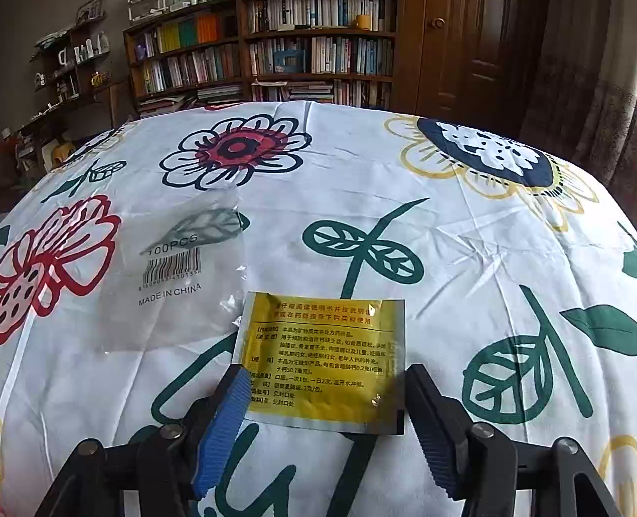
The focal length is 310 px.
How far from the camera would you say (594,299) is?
5.44 inches

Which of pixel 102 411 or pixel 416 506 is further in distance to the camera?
pixel 102 411

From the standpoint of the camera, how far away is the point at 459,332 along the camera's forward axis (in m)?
0.130

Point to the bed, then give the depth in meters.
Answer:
(428, 248), 0.170 meters

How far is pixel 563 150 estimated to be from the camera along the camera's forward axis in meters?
1.078

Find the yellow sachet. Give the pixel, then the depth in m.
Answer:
(322, 363), 0.122 m

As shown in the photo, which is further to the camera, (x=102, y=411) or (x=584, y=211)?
(x=584, y=211)

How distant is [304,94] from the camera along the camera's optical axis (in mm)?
1517

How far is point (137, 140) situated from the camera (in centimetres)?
33.2

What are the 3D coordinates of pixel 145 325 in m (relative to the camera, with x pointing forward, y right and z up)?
(0.136, -0.088, -0.032)

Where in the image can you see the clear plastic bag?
(177, 278)

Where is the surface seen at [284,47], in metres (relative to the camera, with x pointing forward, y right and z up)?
(1.370, -0.191, 1.137)

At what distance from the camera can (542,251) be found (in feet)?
0.550

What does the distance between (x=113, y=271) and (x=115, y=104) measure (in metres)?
2.000

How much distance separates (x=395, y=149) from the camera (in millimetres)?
257

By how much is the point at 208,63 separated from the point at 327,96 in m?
0.741

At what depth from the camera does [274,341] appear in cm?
13.0

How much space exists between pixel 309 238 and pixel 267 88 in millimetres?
1665

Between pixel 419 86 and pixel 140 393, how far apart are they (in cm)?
184.7

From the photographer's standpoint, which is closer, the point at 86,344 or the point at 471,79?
the point at 86,344
